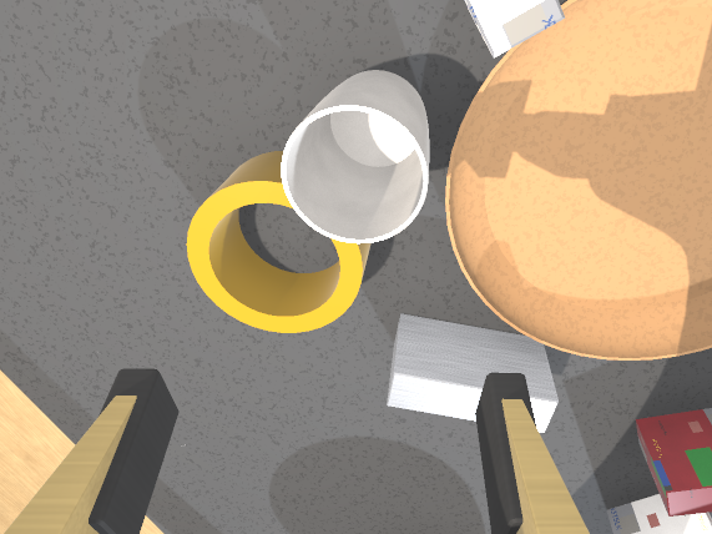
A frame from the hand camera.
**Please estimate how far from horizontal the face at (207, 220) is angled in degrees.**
0

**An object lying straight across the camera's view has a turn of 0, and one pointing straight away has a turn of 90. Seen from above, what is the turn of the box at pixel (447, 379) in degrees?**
7

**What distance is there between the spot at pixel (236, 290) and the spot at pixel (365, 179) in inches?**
4.2

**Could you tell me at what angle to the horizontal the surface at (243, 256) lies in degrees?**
90

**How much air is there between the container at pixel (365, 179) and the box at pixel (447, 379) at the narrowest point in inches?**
4.2

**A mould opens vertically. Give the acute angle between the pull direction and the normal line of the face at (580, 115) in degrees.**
0

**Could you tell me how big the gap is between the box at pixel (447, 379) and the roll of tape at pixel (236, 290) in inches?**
1.8

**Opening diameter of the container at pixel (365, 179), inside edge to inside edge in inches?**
2.3

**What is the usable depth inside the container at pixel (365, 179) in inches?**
3.3

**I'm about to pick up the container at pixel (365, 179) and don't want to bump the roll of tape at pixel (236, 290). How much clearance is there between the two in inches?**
0.3

